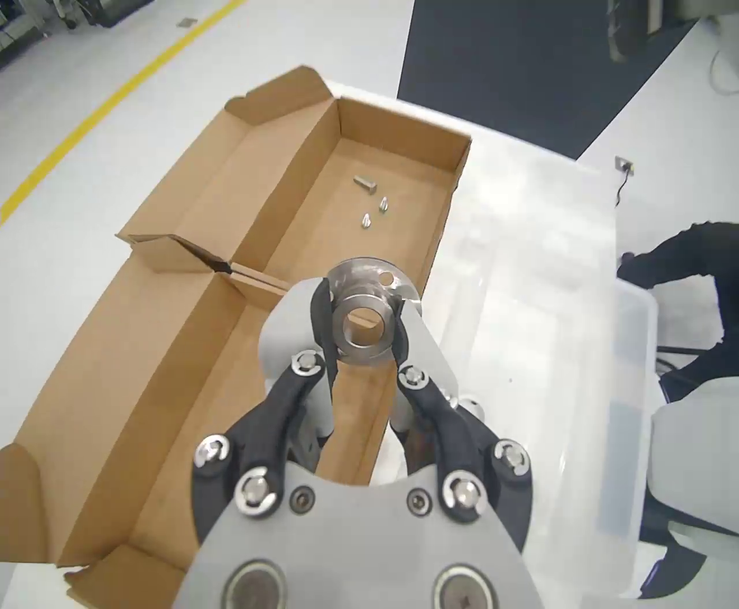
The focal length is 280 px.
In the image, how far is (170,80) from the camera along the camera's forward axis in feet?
4.91

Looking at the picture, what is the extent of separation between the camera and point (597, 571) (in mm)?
267

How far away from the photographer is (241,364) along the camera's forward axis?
0.33 m

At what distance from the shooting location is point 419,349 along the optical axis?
0.325 feet

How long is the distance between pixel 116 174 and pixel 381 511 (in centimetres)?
180.5

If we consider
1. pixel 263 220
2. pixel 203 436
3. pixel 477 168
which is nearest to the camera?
pixel 203 436

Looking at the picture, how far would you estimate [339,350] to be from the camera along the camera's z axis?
0.13 meters

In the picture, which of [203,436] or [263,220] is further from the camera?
[263,220]

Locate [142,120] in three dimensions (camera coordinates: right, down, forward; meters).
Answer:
(-1.160, -1.002, 1.374)

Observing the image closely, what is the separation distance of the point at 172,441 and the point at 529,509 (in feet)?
1.17

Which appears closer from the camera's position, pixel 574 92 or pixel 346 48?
pixel 574 92

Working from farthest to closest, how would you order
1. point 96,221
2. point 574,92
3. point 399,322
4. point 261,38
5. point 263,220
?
point 261,38
point 96,221
point 574,92
point 263,220
point 399,322

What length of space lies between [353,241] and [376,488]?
14.41 inches

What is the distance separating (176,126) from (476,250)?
5.675 ft

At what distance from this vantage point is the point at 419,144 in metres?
0.43

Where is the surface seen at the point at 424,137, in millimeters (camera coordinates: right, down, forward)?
(98, -263, 416)

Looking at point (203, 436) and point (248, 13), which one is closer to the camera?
point (203, 436)

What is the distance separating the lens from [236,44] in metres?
1.66

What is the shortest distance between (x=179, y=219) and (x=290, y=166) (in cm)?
22.5

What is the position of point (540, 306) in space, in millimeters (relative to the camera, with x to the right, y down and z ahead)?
(252, -3, 381)

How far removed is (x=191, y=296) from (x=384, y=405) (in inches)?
9.57

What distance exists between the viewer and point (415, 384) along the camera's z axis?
8.4cm

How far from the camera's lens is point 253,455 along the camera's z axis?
2.56 inches
